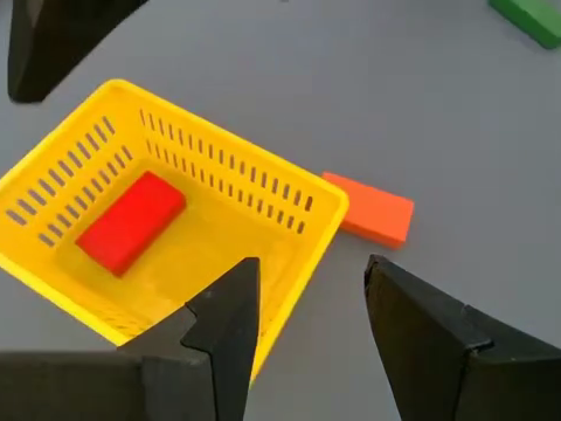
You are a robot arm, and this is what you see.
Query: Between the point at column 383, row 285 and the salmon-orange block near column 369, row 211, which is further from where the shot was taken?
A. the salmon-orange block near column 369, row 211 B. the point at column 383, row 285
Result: A
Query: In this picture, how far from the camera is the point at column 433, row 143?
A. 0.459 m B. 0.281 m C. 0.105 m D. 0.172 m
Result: B
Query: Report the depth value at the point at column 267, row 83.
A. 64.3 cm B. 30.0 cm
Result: B
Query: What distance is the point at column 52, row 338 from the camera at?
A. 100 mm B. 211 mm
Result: B
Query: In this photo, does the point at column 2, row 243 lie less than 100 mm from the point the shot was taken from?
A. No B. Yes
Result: A
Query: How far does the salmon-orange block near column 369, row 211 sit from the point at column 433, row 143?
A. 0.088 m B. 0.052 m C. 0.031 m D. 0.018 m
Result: A
